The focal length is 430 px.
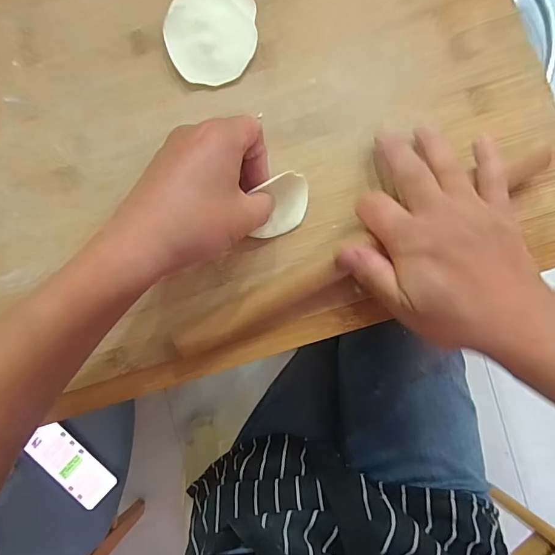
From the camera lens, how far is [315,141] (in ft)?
1.187

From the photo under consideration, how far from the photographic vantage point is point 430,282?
29.2 cm

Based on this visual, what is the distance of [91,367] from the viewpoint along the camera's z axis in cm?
32.0

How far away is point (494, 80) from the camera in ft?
1.228

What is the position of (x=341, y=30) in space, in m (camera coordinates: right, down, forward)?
(0.047, -0.192, 0.377)

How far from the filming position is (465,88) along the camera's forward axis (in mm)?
374

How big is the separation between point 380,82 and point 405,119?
1.45 inches

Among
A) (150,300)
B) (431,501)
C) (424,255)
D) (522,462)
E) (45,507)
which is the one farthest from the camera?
(522,462)

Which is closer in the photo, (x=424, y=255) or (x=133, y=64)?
(x=424, y=255)

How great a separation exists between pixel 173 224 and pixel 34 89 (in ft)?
0.712

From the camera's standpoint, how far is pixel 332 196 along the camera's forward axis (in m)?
0.356

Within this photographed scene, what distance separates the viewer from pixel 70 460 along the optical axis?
59.2 cm

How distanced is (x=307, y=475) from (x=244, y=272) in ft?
0.847

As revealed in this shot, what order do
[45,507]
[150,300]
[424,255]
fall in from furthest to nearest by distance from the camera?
[45,507], [150,300], [424,255]

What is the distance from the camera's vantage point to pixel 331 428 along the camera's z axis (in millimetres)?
512

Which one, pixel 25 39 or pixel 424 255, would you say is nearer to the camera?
pixel 424 255

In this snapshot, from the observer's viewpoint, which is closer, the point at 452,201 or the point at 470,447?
the point at 452,201

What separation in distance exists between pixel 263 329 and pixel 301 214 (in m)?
0.096

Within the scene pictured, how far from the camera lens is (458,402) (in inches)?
18.28

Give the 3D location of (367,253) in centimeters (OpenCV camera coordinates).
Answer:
(5.9, -1.5, 31.0)

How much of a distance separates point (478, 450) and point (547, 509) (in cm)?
81.2

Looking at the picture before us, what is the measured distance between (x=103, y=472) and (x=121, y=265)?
0.508 meters

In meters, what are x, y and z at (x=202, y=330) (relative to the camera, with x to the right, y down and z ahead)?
(-0.055, 0.040, 0.308)
